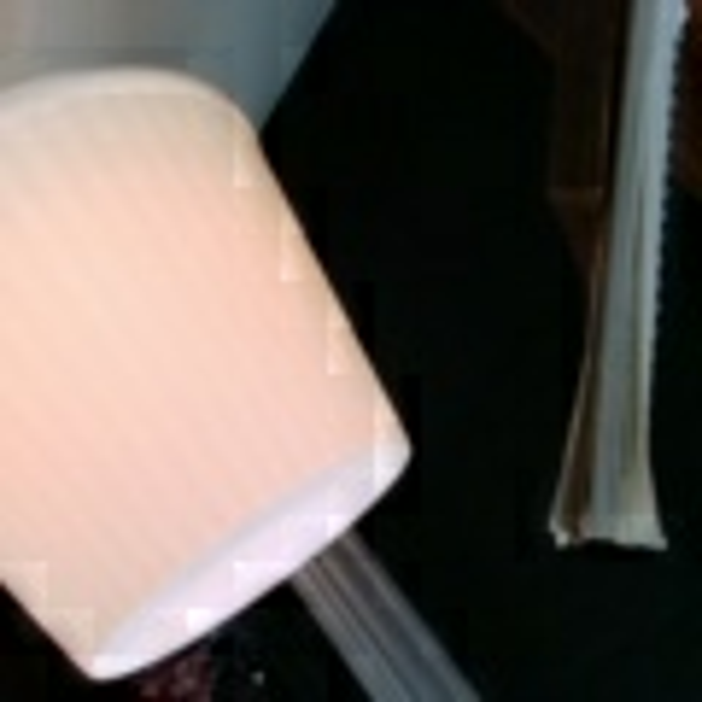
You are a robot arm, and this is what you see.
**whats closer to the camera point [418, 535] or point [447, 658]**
point [447, 658]

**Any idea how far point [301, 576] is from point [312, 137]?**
13.3 in

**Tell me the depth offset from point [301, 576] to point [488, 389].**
5.5 in

